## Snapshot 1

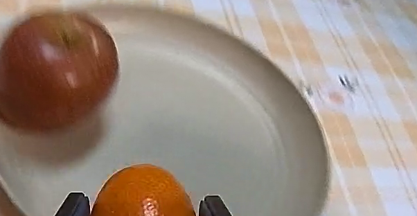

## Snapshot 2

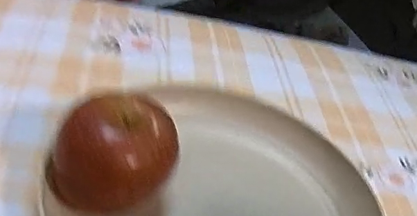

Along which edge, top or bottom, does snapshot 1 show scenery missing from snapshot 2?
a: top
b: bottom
b

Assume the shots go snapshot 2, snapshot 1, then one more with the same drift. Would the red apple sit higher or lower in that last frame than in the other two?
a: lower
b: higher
b

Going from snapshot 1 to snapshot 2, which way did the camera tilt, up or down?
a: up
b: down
a

